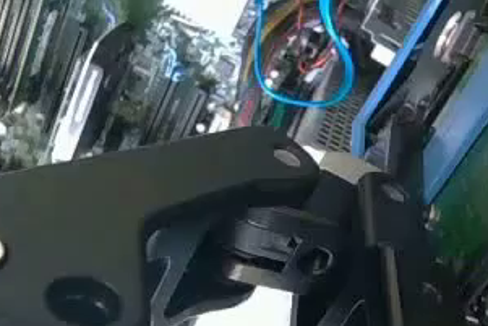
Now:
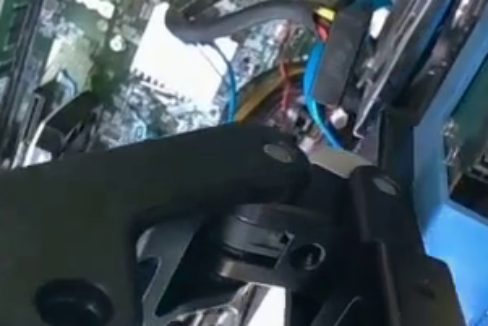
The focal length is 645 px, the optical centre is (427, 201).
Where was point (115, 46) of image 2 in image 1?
out of view
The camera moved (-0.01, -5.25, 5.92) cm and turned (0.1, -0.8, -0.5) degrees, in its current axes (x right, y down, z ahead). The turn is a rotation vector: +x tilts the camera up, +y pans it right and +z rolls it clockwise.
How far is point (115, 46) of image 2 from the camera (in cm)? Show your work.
Same point in image 1: out of view, so can't triangulate
Depth ~ 34.3 cm
